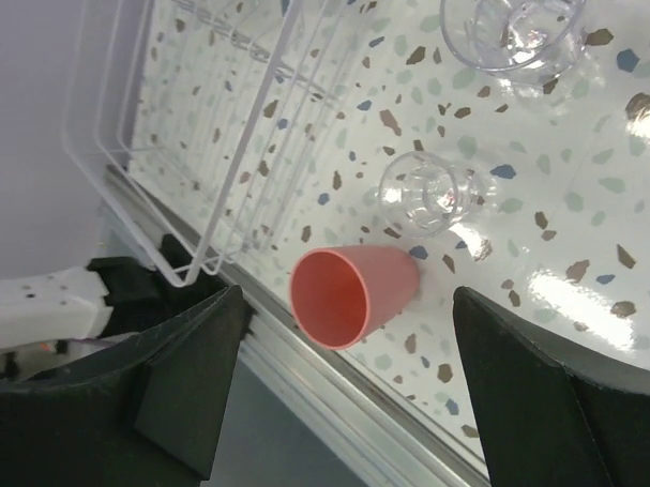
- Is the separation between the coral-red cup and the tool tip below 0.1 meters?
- no
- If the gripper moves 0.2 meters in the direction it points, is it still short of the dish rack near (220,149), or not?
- yes
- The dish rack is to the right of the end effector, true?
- no
